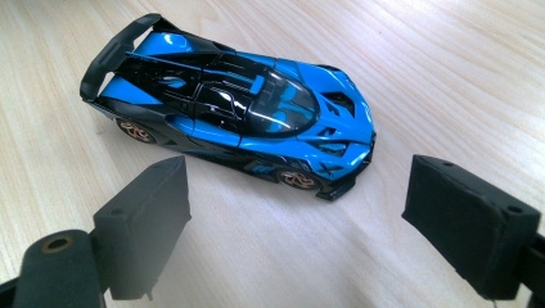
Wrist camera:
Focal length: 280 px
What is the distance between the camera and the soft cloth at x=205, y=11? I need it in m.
No soft cloth in view, so I can't say.
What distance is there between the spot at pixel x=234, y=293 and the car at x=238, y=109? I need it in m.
The vector from the spot at pixel x=234, y=293 to the car at x=238, y=109 has a length of 0.081 metres.
